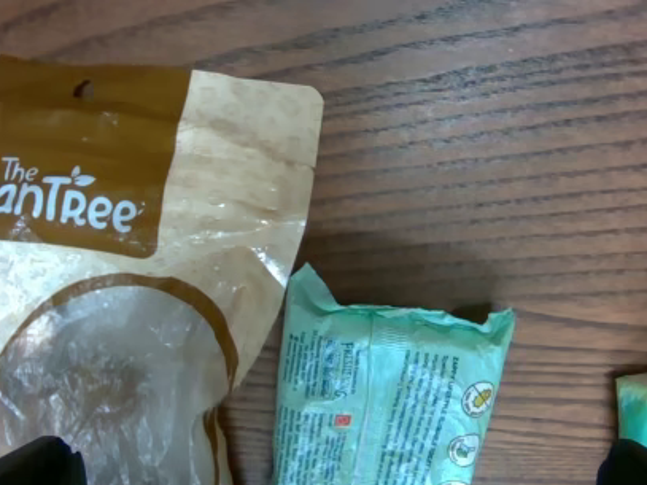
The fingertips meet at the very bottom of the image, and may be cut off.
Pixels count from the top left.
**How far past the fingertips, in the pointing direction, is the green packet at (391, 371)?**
2.6 inches

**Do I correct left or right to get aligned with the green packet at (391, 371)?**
right

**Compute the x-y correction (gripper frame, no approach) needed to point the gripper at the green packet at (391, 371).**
right by 0.9 inches, down by 1.0 inches

